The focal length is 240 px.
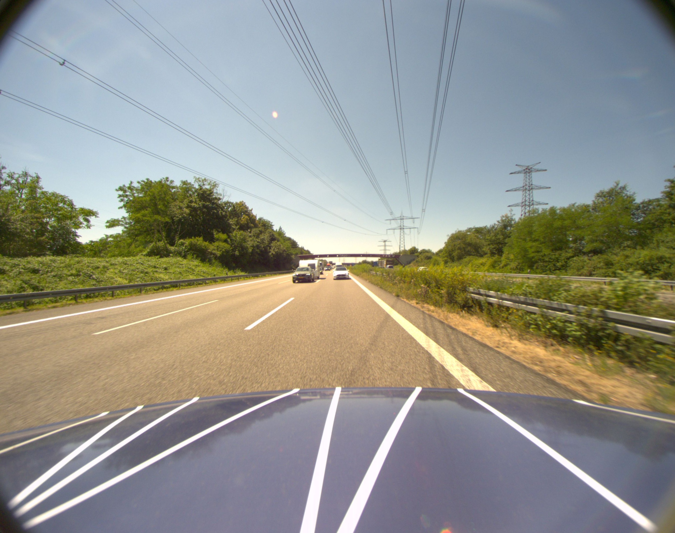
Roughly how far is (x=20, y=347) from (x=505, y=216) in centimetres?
5440

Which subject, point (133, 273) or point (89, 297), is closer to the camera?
point (89, 297)

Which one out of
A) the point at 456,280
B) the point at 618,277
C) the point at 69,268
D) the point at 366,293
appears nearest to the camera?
the point at 456,280

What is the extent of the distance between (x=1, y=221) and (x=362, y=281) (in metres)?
26.4

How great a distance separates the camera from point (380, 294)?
1321cm

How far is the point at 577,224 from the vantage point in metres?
28.3

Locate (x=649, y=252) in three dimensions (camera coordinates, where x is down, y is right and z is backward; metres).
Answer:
(-1.52, 27.92, -21.33)

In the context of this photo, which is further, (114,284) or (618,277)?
(618,277)

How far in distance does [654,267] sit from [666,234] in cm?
597

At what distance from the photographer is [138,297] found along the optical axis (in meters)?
15.2

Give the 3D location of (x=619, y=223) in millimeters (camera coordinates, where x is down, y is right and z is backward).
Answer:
(-4451, 27625, -23299)

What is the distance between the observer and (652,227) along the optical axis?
2520 centimetres

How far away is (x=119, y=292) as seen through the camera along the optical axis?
54.3ft

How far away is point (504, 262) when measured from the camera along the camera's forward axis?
37.6 m

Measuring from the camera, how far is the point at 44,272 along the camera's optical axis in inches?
582

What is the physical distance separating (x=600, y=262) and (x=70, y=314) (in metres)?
40.3

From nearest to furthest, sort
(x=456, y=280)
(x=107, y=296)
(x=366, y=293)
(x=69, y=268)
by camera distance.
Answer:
(x=456, y=280) < (x=366, y=293) < (x=107, y=296) < (x=69, y=268)

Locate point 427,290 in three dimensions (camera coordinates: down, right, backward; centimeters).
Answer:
(92, 382, -1025)

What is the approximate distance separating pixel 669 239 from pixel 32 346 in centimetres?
3985

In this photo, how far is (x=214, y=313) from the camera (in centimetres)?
901

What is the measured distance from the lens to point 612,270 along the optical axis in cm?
2220

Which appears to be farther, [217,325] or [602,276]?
[602,276]

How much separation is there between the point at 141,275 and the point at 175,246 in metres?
15.6
